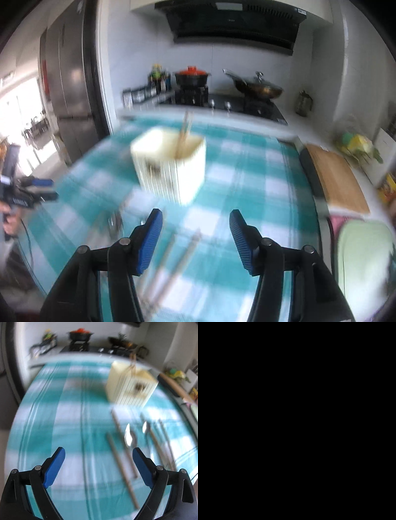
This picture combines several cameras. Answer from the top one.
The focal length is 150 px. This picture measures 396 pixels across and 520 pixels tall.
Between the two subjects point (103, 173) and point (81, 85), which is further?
point (81, 85)

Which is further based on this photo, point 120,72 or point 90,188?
point 120,72

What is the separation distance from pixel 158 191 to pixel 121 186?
0.430 ft

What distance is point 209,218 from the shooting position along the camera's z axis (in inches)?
13.58

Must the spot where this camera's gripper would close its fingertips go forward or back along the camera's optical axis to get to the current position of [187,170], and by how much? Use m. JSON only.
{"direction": "forward", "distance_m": 0.180}

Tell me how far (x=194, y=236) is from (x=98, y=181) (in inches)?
14.00

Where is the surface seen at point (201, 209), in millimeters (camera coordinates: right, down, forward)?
(14, 95, 363)

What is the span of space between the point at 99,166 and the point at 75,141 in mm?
1032

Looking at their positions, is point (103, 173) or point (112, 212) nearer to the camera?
point (112, 212)

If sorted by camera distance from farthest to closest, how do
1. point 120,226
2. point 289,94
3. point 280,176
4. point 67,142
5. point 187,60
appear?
point 67,142
point 187,60
point 289,94
point 280,176
point 120,226

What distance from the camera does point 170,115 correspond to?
2.440 feet

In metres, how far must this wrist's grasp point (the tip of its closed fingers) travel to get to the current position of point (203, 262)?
0.198

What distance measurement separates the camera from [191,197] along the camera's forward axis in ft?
1.237

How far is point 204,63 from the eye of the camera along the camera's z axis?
38.85 inches

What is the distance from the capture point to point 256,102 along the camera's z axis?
0.774m

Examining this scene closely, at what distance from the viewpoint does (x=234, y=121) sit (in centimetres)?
66.4

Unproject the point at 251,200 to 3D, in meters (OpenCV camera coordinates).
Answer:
(0.151, 0.078, 0.383)

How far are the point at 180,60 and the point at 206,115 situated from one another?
29.17 inches

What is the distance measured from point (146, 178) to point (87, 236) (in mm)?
223

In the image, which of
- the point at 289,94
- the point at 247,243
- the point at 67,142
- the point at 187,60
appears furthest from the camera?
the point at 67,142

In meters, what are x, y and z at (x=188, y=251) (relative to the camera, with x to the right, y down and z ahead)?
(-0.014, 0.164, 0.283)

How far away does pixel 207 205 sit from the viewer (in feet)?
1.228

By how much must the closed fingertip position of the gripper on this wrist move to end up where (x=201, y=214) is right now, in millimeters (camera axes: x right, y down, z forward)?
(13, 67, 224)

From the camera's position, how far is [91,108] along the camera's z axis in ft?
2.577

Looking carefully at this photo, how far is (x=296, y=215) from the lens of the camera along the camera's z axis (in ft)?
1.093

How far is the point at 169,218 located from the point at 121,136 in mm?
505

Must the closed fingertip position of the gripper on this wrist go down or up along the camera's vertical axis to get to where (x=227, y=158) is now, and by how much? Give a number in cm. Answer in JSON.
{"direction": "up", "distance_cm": 8.0}
